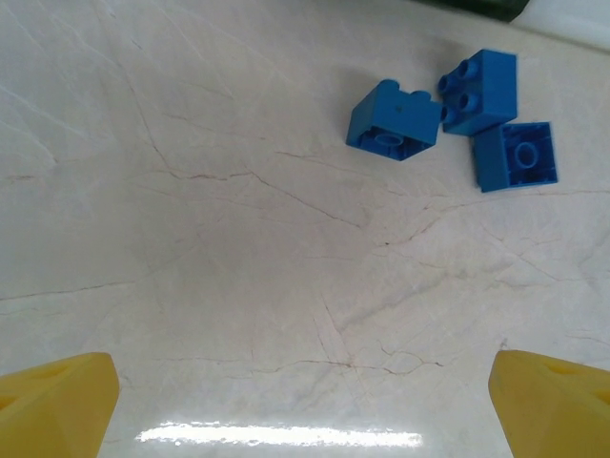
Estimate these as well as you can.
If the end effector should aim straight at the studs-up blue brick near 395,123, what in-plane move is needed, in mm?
40 millimeters to the right, then 43 millimeters up.
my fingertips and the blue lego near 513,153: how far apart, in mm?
Approx. 159 millimeters.
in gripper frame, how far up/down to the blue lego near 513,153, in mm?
26 millimeters up.
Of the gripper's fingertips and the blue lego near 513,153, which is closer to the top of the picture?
The blue lego near 513,153.
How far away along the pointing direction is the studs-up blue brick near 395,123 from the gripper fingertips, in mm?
Approx. 95 millimeters.
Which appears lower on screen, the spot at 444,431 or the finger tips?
The spot at 444,431.
